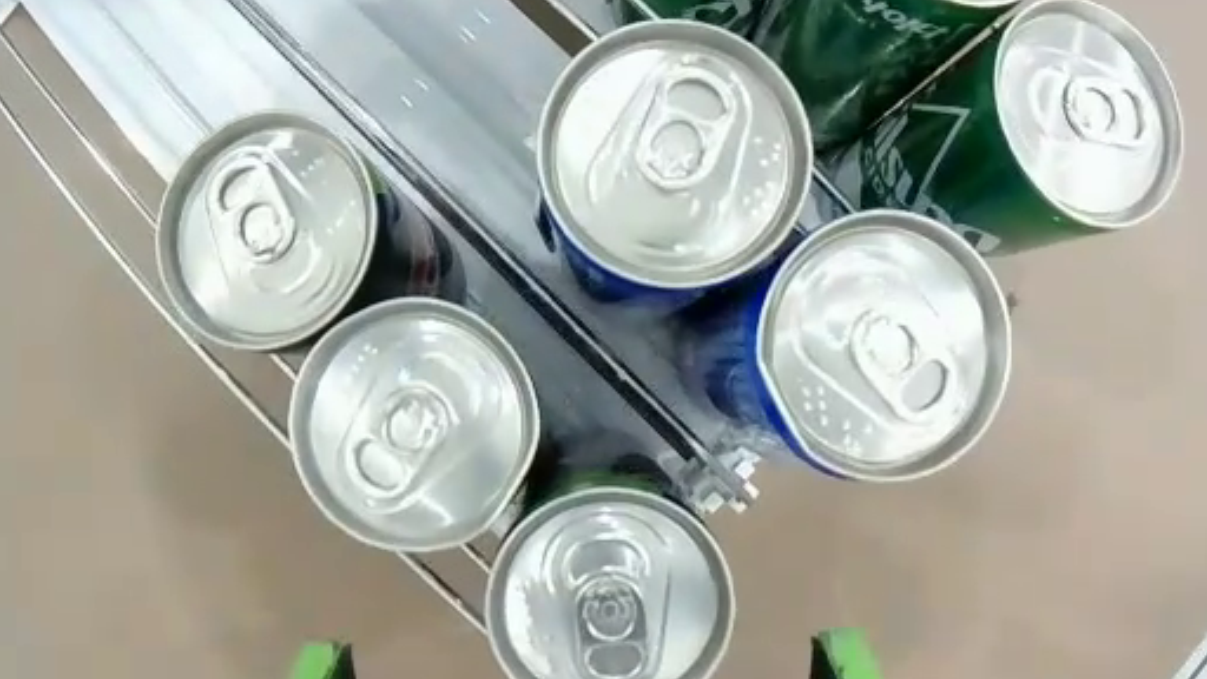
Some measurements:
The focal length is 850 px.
the blue-white can at (673, 144) span across (centimeters): 5.3
viewer distance to the blue-white can at (673, 144) (centimeters): 15.3
